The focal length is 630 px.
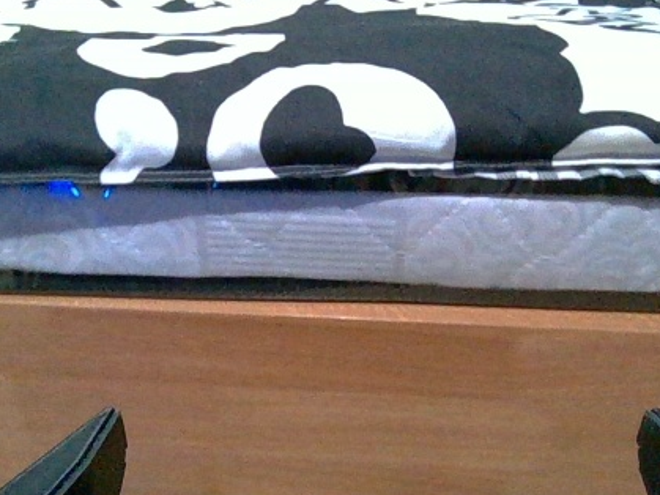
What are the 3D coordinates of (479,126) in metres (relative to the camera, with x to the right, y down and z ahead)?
(0.065, -0.052, 0.278)

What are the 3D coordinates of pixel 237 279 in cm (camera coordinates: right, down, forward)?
(-4.6, 1.6, 31.1)

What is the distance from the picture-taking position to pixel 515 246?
0.981 ft

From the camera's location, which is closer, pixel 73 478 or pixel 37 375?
pixel 73 478

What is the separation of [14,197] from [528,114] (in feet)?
0.780

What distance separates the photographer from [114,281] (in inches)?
12.31

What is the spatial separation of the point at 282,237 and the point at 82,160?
0.096 meters

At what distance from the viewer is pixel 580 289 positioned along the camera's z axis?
308 millimetres

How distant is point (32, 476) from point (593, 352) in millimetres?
269

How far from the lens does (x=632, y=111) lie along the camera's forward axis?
0.923ft

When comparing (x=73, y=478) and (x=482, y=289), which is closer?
(x=73, y=478)

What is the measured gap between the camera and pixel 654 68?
0.985 ft

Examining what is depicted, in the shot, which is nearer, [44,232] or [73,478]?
[73,478]

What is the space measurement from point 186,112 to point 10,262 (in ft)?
0.392

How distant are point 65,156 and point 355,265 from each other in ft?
0.464

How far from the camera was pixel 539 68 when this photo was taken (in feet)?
0.993

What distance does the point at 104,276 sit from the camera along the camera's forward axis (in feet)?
1.028

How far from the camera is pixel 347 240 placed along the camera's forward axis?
0.298m

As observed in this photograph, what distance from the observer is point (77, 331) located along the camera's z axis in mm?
306

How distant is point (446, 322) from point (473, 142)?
8.2 cm

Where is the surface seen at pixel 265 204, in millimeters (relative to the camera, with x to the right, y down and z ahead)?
(-30, -20, 292)
